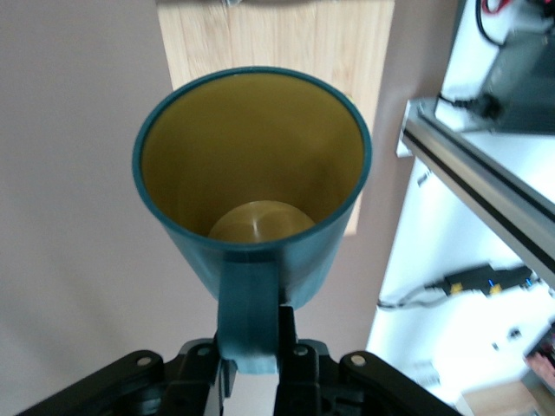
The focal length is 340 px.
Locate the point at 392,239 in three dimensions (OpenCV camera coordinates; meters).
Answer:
(0.202, 0.050, 0.605)

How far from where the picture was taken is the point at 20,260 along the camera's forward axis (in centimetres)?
46.6

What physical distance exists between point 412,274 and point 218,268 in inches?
25.84

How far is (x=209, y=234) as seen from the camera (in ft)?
0.64

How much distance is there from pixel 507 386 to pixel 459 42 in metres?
1.40

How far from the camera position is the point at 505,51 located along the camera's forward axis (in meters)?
0.41

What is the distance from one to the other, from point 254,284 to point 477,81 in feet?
1.54

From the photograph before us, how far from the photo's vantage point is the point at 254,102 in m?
0.14

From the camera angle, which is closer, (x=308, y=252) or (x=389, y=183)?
(x=308, y=252)

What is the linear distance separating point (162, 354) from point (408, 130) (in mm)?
620

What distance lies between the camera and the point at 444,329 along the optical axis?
0.89 meters

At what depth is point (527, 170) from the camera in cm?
57.3

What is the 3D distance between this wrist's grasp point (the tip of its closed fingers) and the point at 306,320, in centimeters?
57.6

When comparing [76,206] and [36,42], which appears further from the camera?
[76,206]

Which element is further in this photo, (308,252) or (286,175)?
(286,175)

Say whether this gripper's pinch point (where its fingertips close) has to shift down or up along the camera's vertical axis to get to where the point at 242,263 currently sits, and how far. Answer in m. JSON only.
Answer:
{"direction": "up", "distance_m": 0.046}

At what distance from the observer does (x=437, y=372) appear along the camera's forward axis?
3.366 feet

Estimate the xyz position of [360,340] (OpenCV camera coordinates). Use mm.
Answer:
(196, 315, 821)

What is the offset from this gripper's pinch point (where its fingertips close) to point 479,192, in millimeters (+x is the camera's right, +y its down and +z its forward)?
(209, -81, 167)

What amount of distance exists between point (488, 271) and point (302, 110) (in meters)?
0.77

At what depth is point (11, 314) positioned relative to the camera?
526 millimetres

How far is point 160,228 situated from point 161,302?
0.556 ft

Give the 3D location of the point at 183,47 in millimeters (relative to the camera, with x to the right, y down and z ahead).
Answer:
(-96, -163, 331)

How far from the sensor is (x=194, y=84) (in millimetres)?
132

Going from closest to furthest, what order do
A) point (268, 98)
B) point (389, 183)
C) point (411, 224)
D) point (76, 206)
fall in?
point (268, 98) < point (76, 206) < point (389, 183) < point (411, 224)

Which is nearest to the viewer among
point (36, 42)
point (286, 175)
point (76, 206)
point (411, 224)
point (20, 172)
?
point (286, 175)

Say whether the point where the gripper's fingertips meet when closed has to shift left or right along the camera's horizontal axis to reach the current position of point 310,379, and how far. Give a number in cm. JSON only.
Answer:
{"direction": "right", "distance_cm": 1.9}
